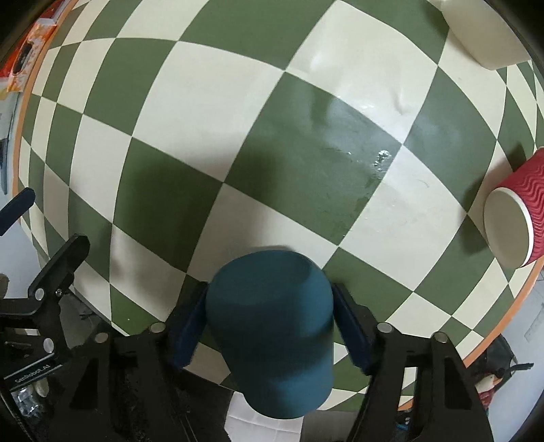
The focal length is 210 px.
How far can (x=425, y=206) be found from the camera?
10.2cm

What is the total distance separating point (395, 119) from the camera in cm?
8.6

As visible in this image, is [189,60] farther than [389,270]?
No

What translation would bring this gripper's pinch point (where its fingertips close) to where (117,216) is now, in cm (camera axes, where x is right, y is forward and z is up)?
(-12.0, 0.2, 4.8)

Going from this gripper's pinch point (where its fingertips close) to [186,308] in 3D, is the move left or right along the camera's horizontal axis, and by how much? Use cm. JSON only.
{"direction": "left", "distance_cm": 4.3}

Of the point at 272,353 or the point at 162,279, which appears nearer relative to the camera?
the point at 272,353

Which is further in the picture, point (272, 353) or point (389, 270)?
point (389, 270)

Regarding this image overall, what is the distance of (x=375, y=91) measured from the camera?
8.1cm

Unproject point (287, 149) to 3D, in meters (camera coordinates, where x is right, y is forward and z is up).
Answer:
(0.009, 0.101, 0.041)

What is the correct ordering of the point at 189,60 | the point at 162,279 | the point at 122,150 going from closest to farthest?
the point at 189,60 < the point at 122,150 < the point at 162,279

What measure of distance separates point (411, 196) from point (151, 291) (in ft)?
0.676

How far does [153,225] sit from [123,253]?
1.92 inches

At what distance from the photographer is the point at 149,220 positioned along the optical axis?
0.424 ft

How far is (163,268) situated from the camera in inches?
5.65

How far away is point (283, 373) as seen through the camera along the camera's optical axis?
87 mm

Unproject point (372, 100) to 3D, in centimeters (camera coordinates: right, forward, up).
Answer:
(5.3, 8.4, 6.7)

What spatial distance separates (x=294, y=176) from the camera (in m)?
0.106

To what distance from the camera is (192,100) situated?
9.3cm

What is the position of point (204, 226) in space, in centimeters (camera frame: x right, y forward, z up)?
(-4.1, 12.6, 0.2)

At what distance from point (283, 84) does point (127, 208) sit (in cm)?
13.1

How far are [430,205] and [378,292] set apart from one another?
6.8cm

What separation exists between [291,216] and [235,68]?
89 mm

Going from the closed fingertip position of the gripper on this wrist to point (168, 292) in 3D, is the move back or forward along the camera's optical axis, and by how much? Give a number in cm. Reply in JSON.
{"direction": "forward", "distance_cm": 2.3}

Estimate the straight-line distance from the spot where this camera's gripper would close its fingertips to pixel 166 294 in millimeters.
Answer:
92

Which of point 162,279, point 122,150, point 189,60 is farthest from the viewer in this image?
point 162,279

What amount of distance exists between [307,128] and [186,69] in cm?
7.8

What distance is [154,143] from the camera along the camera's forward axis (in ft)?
0.347
